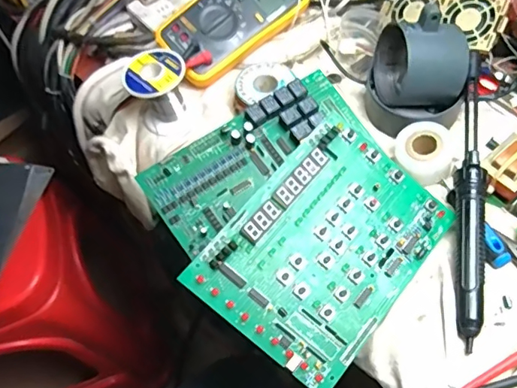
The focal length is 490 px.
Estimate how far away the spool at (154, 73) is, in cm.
51.7
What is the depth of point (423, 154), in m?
0.504
